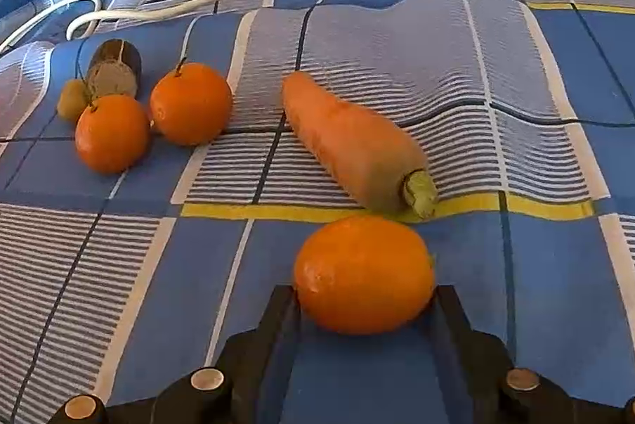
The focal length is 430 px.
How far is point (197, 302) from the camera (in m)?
0.137
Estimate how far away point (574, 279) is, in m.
0.124
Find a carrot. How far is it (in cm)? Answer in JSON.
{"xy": [355, 147], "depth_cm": 14.5}
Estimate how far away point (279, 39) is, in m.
0.228
